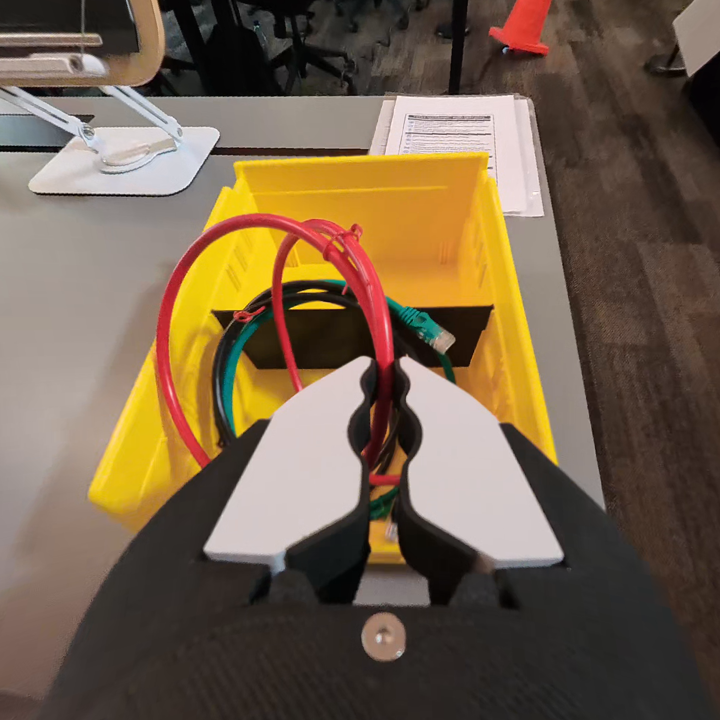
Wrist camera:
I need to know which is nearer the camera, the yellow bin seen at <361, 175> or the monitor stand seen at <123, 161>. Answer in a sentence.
Of the yellow bin seen at <361, 175> and the monitor stand seen at <123, 161>, nearest the camera position is the yellow bin.
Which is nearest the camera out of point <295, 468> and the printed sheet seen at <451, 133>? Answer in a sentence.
Of point <295, 468> and the printed sheet seen at <451, 133>, the lower depth value goes to point <295, 468>.
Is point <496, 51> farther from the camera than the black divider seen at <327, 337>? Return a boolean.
true
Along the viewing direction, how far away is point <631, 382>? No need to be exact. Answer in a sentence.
Relative to the camera, point <631, 382> sits at a depth of 41 inches.
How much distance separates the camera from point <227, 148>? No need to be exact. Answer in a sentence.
The picture puts point <227, 148> at a depth of 22 inches.
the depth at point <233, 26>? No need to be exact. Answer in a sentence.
The picture puts point <233, 26> at a depth of 71 inches.
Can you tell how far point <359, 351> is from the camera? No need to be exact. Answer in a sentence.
The camera is separated from point <359, 351> by 12 inches.
